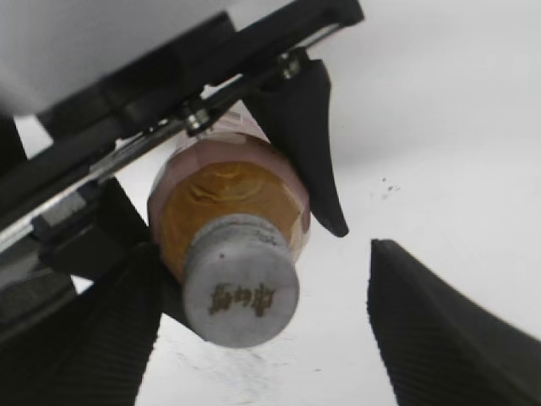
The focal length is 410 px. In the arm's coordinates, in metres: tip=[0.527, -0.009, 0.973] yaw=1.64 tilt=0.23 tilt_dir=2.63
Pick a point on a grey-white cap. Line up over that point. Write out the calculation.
Grey-white cap: pixel (241, 291)
Spot straight below the gripper: (268, 274)
Error right in the image ≈ -0.009 m
Error up in the image ≈ 0.006 m, after correcting for the viewing angle (in raw pixels, the point is below the landing spot)
Image right, in the arm's axes = (cos(yaw), sin(yaw)) = (cos(1.64), sin(1.64)) = (-0.069, 0.998)
Image up, in the arm's axes = (-sin(yaw), cos(yaw)) = (-0.998, -0.069)
Move = error right × image right + error up × image up = -0.009 × (-0.069, 0.998) + 0.006 × (-0.998, -0.069) = (-0.005, -0.009) m
Target = tip + move = (0.527, -0.009) + (-0.005, -0.009) = (0.522, -0.018) m
Length of the move = √((-0.005)² + (-0.009)²) = 0.010 m
Already lined up (within 0.02 m)? 0.010 < 0.02, so yes
